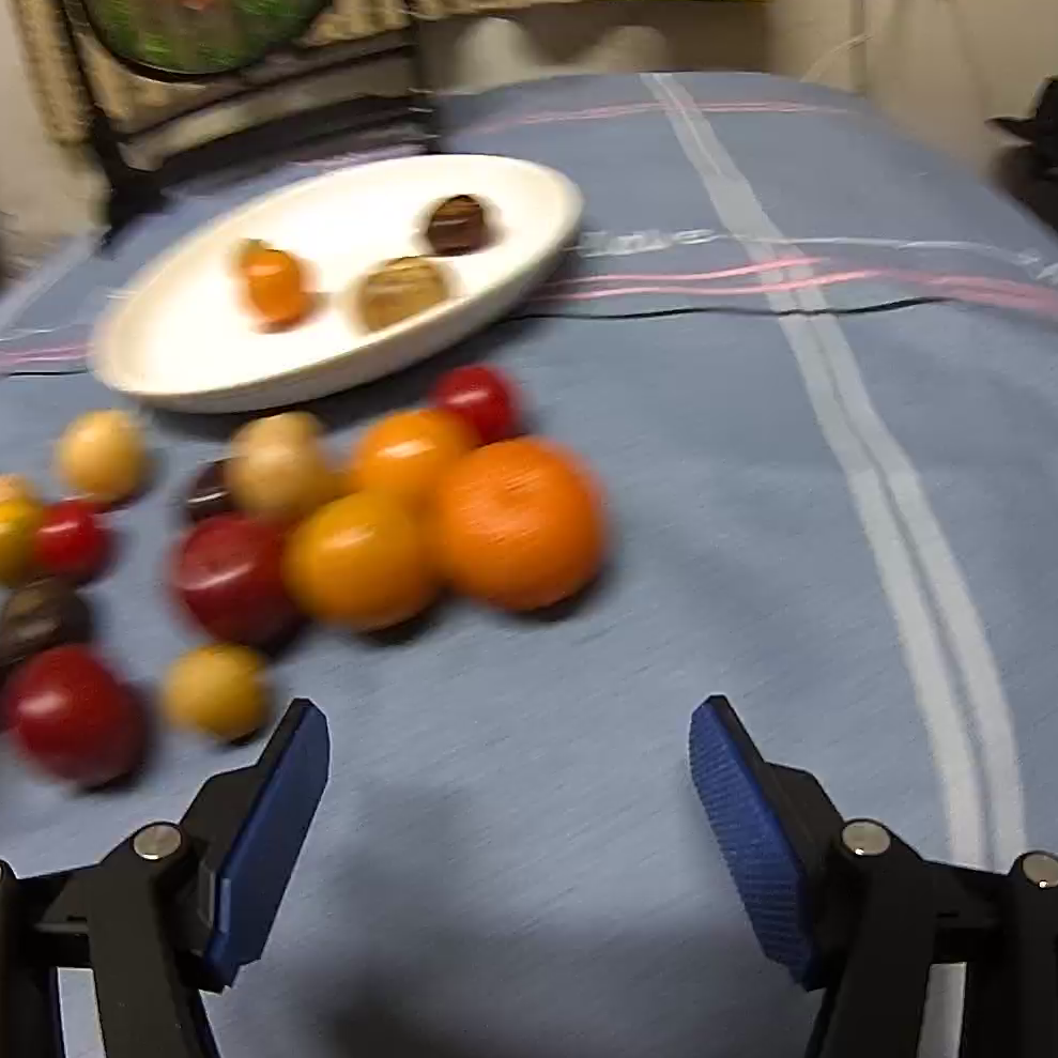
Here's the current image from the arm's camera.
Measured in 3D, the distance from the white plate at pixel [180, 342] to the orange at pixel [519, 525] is 0.26 meters.
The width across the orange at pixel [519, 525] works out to 0.04 meters.
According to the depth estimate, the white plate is 0.31 meters from the camera.
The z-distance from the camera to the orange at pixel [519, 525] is 0.16 meters.
